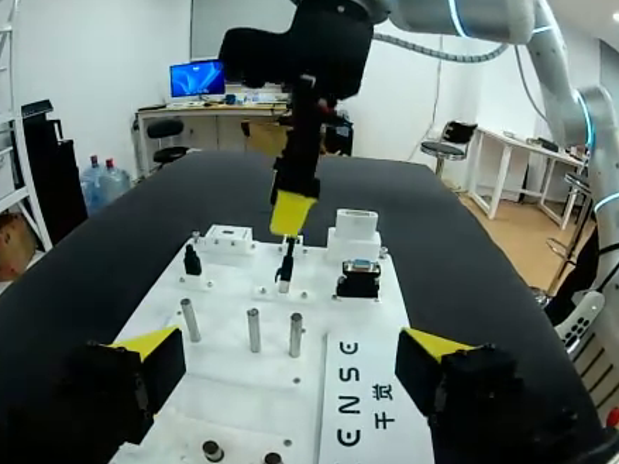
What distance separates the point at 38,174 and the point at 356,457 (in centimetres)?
179.5

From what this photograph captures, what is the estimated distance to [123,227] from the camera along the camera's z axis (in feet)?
1.289

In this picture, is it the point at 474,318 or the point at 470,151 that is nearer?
the point at 474,318

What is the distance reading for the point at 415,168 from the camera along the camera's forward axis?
0.765 m

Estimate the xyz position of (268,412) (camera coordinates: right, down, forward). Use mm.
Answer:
(-25, 118, 168)

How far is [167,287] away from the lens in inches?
10.85

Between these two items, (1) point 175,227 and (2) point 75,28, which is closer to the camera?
(1) point 175,227

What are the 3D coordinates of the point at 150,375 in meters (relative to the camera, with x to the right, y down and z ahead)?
(-0.053, 0.050, 0.082)

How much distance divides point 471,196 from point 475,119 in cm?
86.7

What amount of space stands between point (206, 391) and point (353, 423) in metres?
0.101

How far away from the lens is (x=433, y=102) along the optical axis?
2.822 metres

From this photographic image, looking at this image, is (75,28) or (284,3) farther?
(284,3)

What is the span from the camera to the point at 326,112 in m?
0.200

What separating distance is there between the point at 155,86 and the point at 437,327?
310.1cm

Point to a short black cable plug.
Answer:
[285,261]

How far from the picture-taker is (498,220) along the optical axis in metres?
2.601

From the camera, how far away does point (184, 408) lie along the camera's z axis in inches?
6.31

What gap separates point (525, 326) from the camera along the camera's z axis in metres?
0.244
